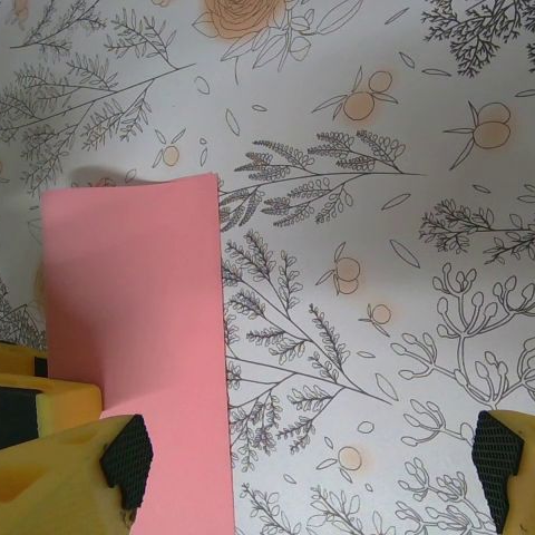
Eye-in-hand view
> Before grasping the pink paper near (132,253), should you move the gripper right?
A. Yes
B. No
B
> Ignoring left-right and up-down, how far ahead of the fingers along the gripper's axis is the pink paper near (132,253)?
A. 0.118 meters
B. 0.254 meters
A
